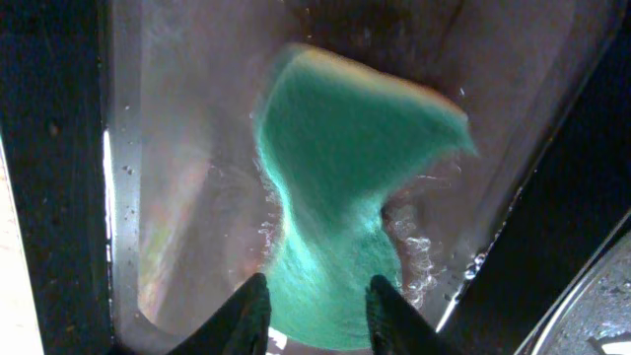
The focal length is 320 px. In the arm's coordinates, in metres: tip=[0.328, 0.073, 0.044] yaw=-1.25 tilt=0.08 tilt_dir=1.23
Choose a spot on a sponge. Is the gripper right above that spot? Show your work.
Sponge: at (353, 127)
Going straight down, the gripper lands at: (319, 245)
Gap right in the image ≈ 0.009 m
Gap up in the image ≈ 0.044 m
Image right, in the arm's axes = (cos(yaw), sin(yaw)) = (cos(-1.25), sin(-1.25)) = (0.315, -0.949)
Image up, in the arm's axes = (-sin(yaw), cos(yaw)) = (0.949, 0.315)
Move = gap right · image right + gap up · image up = 0.009 · (0.315, -0.949) + 0.044 · (0.949, 0.315) = (0.045, 0.005) m
Goal = tip + move = (0.328, 0.073) + (0.045, 0.005) = (0.373, 0.078) m
Distance to move = √(0.045² + 0.005²) = 0.045 m
Lined up (within 0.02 m)? 0.045 ≥ 0.02, so no
